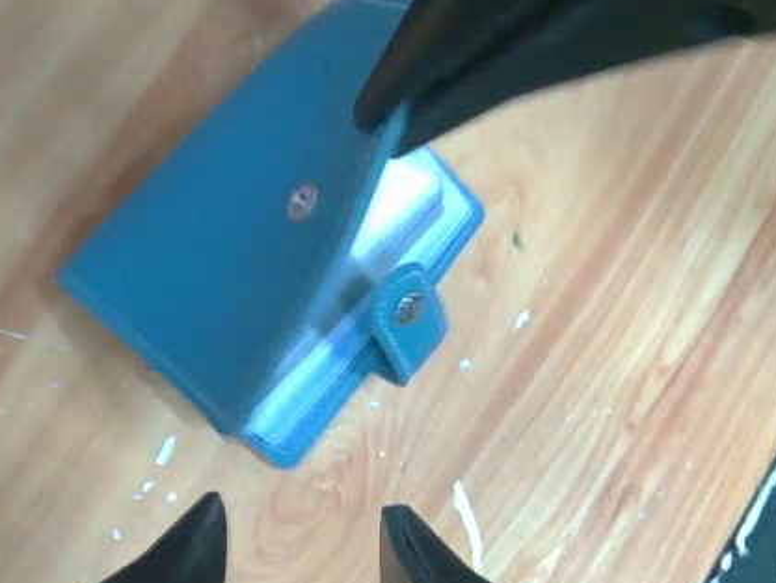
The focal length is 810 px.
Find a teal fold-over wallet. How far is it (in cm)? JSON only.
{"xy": [259, 271], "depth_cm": 17.7}
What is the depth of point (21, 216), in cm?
20.5
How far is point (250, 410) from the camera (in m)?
0.175
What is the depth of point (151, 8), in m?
0.211
